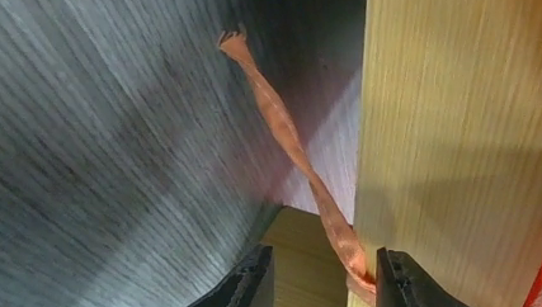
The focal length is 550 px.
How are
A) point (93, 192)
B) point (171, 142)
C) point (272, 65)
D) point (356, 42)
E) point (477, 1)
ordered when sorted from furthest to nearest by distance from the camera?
point (356, 42) > point (272, 65) > point (171, 142) > point (93, 192) > point (477, 1)

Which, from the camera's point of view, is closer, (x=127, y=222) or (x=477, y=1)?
(x=477, y=1)

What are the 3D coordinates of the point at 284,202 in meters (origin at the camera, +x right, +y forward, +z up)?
(0.007, 0.246, -0.022)

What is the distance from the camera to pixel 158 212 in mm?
154

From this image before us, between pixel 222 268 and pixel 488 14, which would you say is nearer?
pixel 488 14

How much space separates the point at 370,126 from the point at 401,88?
14mm

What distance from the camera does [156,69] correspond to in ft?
0.450

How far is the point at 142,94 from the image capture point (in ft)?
0.444

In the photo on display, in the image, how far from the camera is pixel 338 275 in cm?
21.5

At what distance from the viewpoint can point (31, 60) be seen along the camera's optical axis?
0.104 m

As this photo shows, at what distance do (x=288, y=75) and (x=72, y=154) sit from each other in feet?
0.356

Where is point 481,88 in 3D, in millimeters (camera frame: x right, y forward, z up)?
(41, 103, 13)

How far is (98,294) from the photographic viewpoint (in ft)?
0.454

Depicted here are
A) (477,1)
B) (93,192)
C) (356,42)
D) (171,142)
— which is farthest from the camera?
(356,42)

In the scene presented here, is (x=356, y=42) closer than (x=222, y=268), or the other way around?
(x=222, y=268)

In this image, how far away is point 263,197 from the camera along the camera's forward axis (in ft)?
0.725

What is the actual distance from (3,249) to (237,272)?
47 mm

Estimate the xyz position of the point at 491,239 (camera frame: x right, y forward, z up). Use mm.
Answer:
(52, 123, -20)

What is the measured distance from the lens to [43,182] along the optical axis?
114 mm

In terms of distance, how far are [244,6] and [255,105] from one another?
37 mm

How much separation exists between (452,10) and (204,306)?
7.1 cm

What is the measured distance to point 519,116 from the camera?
0.102 meters

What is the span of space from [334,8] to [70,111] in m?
0.149
